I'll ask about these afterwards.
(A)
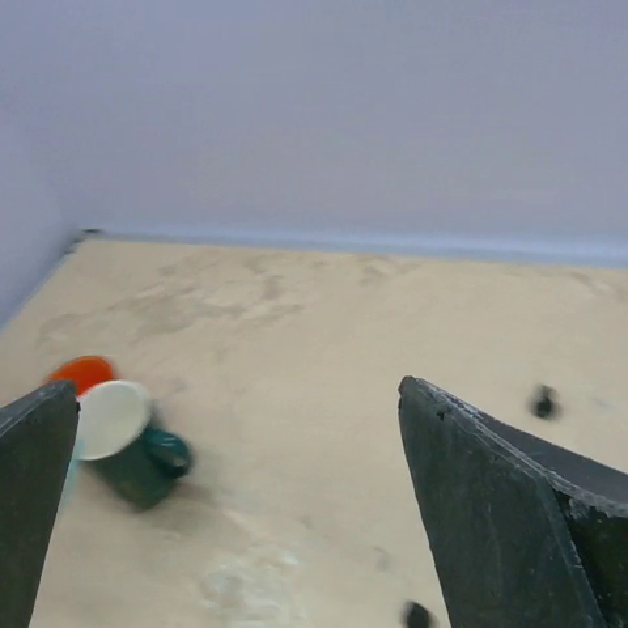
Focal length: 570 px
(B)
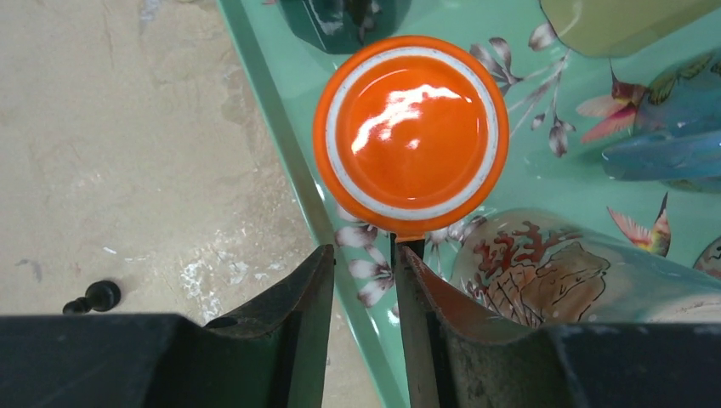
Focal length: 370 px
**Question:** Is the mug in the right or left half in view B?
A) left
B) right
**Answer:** B)

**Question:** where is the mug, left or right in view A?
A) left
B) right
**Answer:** A)

